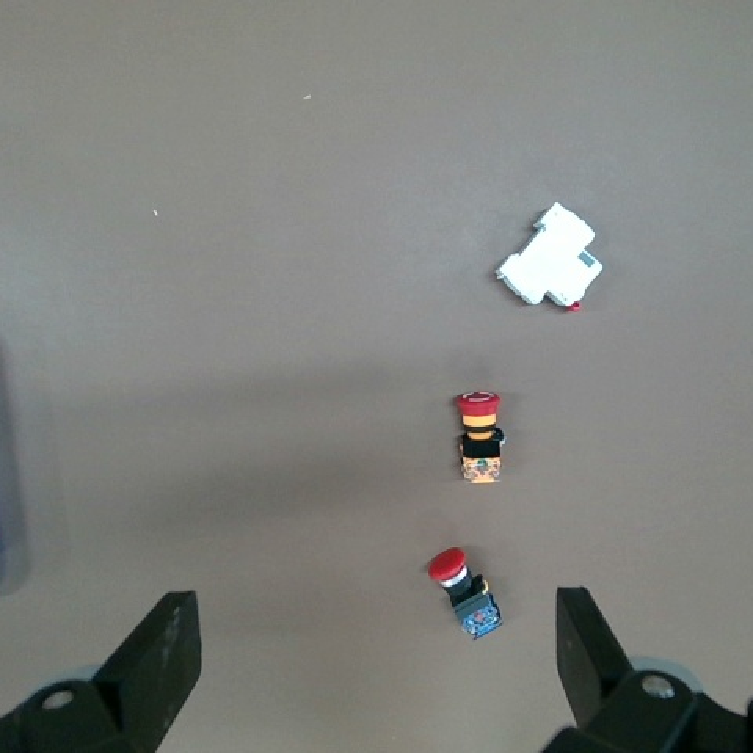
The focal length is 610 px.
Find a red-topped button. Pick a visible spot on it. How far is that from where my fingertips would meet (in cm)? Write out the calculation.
Where the fingertips would meet: at (378, 600), depth ≈ 16.4 cm
Red-topped button: at (447, 565), depth ≈ 55.2 cm
Forward = object depth - fingertip depth = 55.2 - 16.4 = 38.8 cm
Right of the fingertips ≈ 3.8 cm
Down from the fingertips ≈ 11.0 cm
Total distance = √(forward² + right² + down²) = √(38.8² + 3.8² + 11.0²) = 40.5 cm
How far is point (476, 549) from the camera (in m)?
0.575
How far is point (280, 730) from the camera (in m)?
0.605
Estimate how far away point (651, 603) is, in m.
0.582
